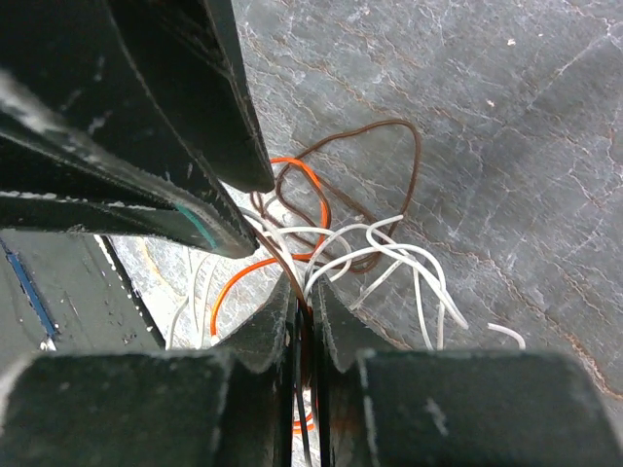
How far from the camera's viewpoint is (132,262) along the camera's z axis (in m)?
0.210

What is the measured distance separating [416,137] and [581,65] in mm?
68

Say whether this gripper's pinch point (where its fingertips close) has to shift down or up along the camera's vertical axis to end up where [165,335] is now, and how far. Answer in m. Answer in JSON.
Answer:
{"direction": "down", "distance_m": 0.036}

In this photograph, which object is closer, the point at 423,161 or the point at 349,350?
the point at 349,350

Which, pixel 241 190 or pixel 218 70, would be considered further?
pixel 241 190

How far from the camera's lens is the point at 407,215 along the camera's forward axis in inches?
6.62

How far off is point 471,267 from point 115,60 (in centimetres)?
15.0

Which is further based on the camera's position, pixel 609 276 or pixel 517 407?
pixel 609 276

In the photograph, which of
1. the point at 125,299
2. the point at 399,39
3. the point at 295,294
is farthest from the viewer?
the point at 125,299

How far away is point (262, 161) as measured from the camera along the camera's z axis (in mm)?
115

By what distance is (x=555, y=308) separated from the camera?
15.2cm

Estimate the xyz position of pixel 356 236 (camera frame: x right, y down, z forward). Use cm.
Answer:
(2.1, 0.1, 17.4)

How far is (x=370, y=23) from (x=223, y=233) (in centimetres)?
13.0

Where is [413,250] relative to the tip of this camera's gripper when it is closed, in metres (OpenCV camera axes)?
(0.047, -0.011, 0.016)

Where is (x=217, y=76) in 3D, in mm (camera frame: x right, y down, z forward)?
(-21, -35, 85)

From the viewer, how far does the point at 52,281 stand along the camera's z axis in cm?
22.5

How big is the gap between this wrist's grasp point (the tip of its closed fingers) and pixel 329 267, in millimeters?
21

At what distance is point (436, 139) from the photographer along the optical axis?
16.4cm

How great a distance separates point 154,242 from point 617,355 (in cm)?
21.7

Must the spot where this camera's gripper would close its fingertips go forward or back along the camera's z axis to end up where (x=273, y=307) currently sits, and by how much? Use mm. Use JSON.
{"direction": "back", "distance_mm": 44}

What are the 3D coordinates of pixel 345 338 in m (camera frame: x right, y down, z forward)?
(0.008, 0.023, 0.084)

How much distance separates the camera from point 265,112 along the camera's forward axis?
18.7cm

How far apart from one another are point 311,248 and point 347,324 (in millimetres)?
86

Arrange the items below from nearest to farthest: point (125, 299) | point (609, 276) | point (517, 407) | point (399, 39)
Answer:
point (517, 407)
point (609, 276)
point (399, 39)
point (125, 299)

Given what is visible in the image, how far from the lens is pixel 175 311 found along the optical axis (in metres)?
0.201

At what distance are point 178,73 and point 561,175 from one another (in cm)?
14.7

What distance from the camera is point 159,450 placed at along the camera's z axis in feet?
0.095
